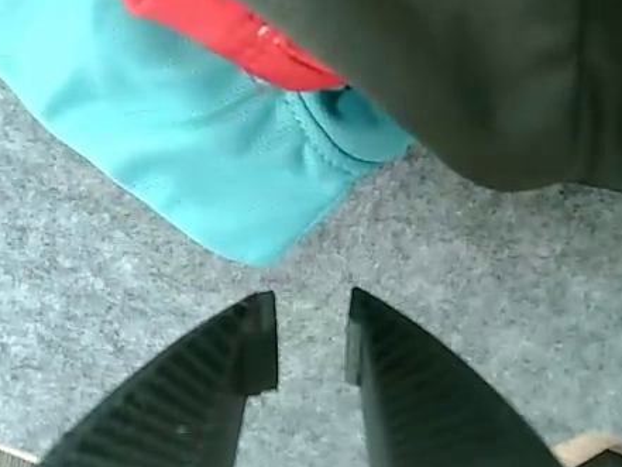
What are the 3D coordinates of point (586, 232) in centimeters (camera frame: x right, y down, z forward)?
(7.8, 0.0, 18.2)

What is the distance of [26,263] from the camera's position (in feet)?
0.677

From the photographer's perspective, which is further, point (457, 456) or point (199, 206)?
point (199, 206)

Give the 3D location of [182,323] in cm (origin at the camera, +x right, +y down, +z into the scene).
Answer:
(-4.2, 2.9, 20.8)

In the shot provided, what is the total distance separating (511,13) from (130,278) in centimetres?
14.3

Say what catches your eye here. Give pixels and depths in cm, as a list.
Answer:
- teal shirt [148,131]: 15.5 cm

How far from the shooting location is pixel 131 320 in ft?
0.688

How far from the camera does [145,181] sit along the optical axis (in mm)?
164

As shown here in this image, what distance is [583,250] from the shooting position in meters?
0.184

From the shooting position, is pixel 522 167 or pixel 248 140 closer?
pixel 522 167

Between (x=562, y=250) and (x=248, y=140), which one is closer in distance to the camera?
(x=248, y=140)

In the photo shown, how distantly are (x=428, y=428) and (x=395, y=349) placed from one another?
0.074ft

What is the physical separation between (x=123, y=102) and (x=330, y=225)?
0.071 metres

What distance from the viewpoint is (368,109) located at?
0.512 feet

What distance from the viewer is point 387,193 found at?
0.186 metres

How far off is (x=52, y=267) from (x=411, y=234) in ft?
0.375

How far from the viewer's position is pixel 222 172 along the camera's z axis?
16.1cm

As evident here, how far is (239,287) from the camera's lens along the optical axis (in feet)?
0.662
